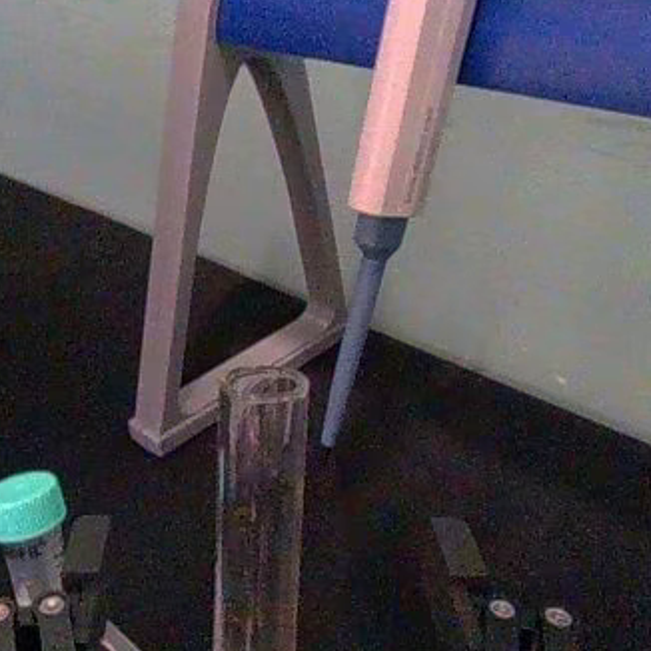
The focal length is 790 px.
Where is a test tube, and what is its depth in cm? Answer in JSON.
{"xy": [264, 400], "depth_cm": 13.3}
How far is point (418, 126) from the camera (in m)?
0.257
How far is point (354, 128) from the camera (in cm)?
46.4
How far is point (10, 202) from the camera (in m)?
0.720
